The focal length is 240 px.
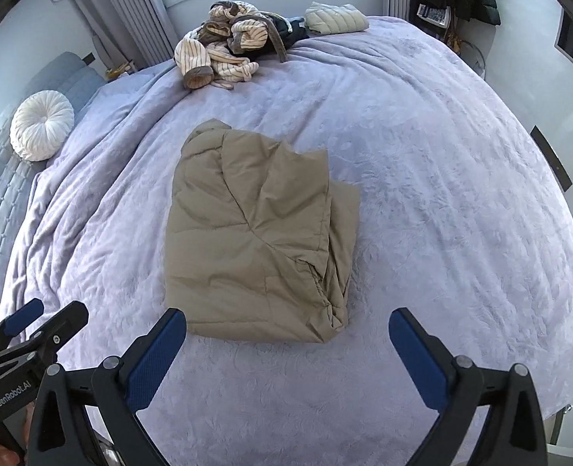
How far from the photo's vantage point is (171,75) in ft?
2.32

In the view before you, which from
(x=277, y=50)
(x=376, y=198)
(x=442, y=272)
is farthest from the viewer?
(x=277, y=50)

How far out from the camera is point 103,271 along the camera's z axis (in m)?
0.45

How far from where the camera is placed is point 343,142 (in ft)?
1.59

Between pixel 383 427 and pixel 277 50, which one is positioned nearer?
pixel 383 427

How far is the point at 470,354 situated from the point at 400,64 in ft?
2.81

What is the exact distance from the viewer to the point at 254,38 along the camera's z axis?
25.32 inches

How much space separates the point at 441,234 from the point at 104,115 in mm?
1259

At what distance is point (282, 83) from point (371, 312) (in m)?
0.67

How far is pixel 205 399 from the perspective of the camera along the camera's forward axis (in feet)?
0.97

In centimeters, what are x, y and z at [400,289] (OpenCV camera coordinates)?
(17.6, 8.6, 33.7)

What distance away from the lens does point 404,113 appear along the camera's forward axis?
0.50m

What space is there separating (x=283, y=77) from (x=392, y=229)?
58.8cm

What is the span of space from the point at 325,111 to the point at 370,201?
10.94 inches

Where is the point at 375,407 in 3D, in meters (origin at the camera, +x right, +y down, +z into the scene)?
(0.127, 0.244, 0.261)

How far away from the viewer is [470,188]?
0.39 m

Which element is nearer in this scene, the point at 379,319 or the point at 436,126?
the point at 379,319

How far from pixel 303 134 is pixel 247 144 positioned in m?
0.24

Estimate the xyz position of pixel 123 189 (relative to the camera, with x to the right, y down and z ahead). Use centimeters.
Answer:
(-46.1, -12.7, 56.7)

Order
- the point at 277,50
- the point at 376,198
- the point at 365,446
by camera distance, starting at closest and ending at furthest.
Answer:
the point at 365,446 < the point at 376,198 < the point at 277,50

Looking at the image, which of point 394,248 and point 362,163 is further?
point 362,163

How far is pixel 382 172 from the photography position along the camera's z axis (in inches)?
17.16

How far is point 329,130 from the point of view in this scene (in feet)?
1.67
